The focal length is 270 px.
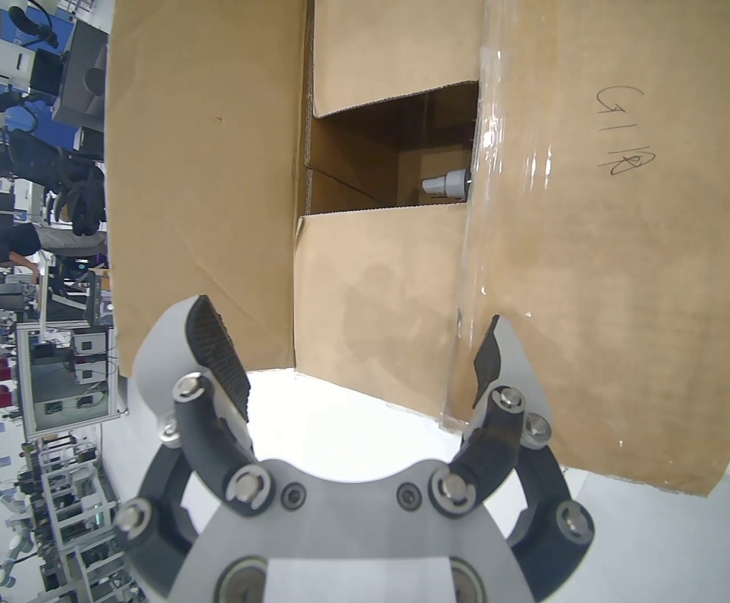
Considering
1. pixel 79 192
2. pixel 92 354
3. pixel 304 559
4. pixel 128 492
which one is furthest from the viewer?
pixel 128 492

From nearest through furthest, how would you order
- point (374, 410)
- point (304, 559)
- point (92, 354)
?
point (304, 559) → point (374, 410) → point (92, 354)

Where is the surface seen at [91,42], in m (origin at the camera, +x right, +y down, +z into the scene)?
(-2.500, -2.484, 2.200)

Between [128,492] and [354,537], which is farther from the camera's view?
[128,492]

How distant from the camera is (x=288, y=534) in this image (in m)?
0.054

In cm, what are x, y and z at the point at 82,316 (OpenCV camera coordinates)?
(-256.4, 10.4, 241.4)

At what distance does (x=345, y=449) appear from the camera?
416 mm

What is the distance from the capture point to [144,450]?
8.833 ft

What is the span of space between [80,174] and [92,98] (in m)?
0.950

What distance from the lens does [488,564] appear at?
0.171 feet

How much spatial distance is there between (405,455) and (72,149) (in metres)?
3.431

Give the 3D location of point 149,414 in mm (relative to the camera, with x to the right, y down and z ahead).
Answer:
(-2005, 1057, 2554)

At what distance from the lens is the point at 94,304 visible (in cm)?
225.0

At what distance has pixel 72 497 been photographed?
11.533ft

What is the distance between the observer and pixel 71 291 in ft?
7.459

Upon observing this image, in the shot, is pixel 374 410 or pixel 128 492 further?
pixel 128 492

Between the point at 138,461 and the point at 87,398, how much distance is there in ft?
2.839

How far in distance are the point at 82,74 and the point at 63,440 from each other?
5.592 m

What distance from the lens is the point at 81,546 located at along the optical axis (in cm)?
310.3

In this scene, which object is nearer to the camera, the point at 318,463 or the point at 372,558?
the point at 372,558

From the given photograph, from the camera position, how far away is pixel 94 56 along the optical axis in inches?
88.31

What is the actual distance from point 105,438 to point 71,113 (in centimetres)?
410.4

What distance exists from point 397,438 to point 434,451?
0.051 m
